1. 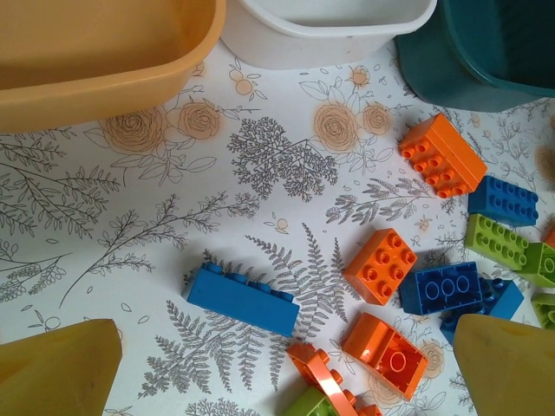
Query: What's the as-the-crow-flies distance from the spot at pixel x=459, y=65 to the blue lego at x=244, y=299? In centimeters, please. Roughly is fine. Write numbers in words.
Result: twenty-two centimetres
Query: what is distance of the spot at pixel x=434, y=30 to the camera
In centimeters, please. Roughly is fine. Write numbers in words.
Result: twenty-five centimetres
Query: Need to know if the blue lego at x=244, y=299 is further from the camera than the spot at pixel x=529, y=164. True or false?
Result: false
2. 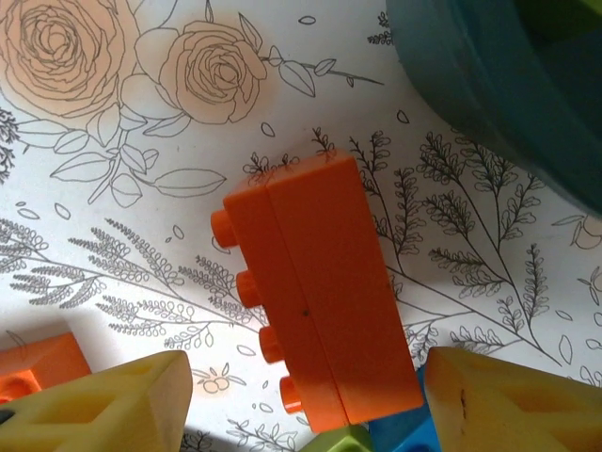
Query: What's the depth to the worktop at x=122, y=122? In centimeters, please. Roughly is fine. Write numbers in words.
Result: ten centimetres
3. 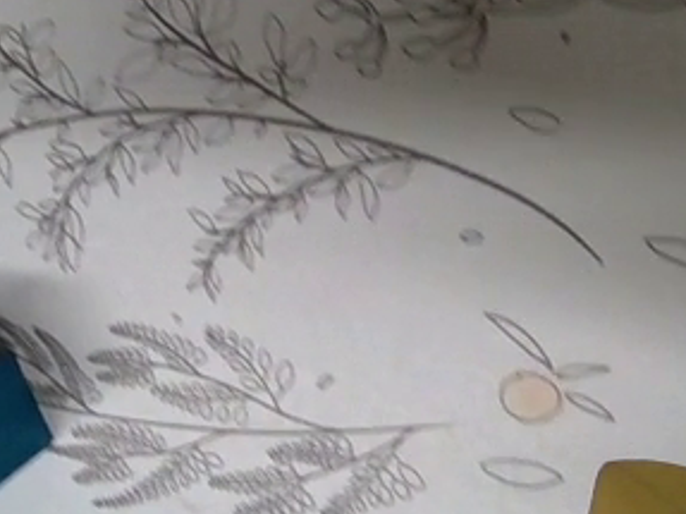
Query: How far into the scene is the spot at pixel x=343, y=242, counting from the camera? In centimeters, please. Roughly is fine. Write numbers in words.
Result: fifteen centimetres
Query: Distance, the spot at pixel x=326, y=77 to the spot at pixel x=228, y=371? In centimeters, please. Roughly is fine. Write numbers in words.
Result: five centimetres
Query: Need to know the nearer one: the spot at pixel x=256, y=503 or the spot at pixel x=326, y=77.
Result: the spot at pixel x=326, y=77
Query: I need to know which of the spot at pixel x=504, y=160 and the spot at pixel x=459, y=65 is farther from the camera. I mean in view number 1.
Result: the spot at pixel x=504, y=160
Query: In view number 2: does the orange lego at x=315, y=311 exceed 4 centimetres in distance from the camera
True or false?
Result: true
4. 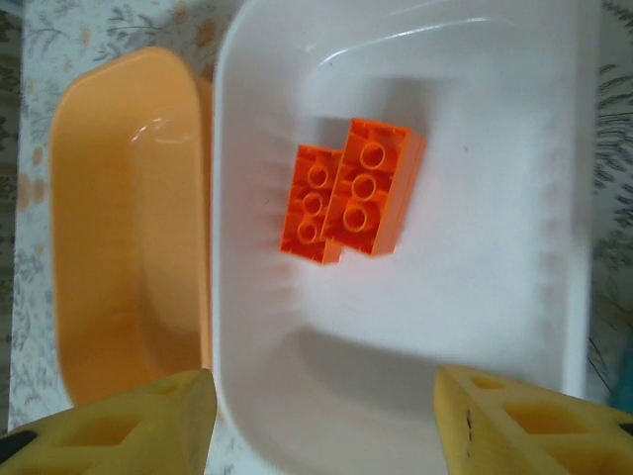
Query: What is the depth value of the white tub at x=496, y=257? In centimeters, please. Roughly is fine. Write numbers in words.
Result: nineteen centimetres
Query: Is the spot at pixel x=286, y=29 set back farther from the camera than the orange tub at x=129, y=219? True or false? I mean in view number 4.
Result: false
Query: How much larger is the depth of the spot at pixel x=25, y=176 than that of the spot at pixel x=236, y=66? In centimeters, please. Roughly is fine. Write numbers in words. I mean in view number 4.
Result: twenty-five centimetres
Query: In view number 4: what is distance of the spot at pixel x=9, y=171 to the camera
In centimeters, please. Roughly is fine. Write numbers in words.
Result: fifty-two centimetres
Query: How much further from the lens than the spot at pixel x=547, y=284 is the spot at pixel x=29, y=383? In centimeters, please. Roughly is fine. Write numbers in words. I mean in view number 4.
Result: twenty-eight centimetres
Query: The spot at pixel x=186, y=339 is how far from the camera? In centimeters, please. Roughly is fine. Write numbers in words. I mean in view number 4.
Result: thirty-one centimetres
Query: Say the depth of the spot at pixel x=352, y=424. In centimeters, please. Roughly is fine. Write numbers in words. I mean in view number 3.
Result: sixteen centimetres
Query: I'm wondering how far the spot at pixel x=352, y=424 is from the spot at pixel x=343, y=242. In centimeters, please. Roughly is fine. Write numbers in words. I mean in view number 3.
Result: three centimetres
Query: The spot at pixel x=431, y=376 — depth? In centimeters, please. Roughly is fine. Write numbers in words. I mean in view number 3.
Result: fifteen centimetres
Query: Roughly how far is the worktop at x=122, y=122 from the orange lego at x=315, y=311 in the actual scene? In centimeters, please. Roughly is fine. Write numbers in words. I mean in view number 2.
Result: seven centimetres
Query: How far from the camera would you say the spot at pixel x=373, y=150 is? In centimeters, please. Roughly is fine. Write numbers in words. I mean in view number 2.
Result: ten centimetres
